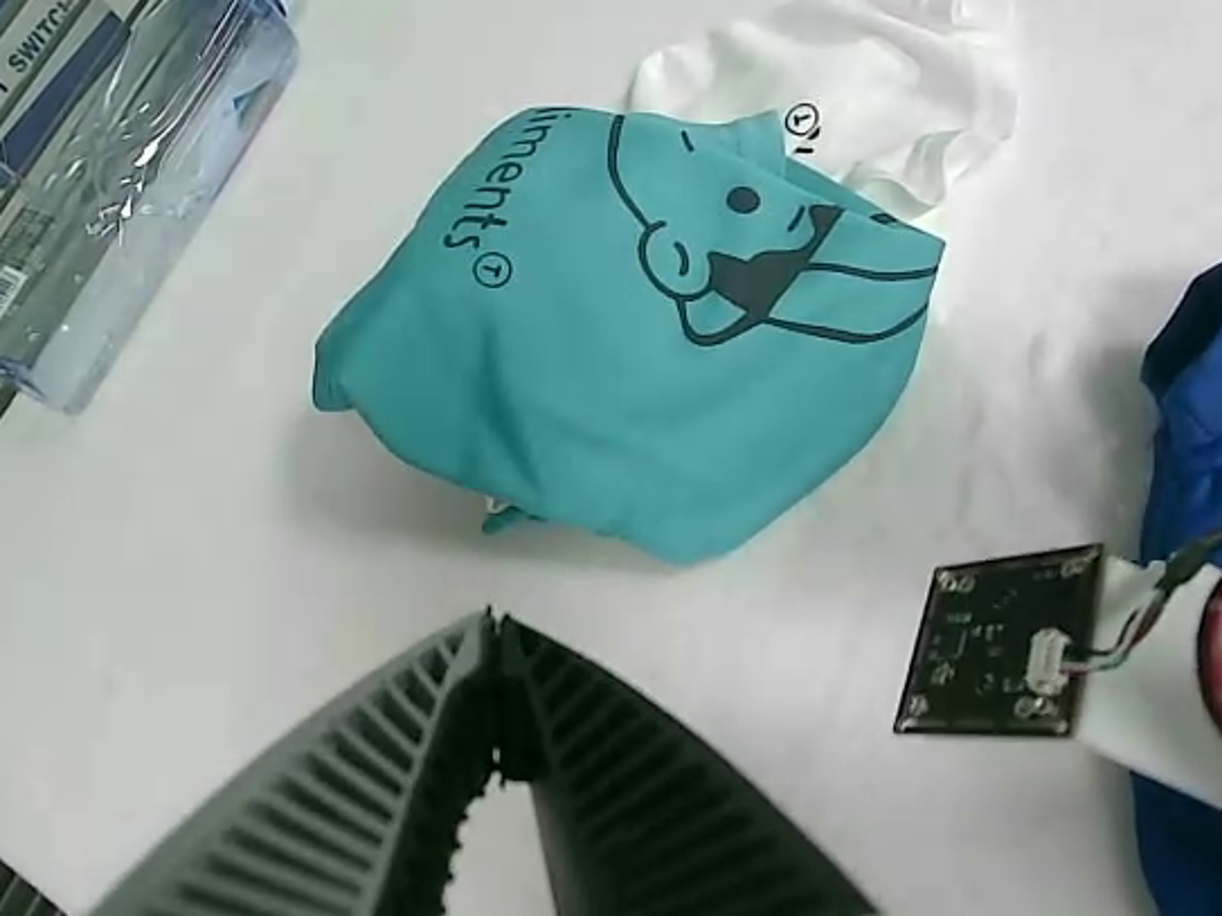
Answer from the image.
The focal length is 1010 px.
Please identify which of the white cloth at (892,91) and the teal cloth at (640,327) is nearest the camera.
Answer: teal cloth
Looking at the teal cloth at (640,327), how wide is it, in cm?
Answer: 16.1
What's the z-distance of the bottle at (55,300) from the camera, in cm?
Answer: 43.5
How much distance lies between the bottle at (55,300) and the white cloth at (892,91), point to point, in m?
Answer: 0.345
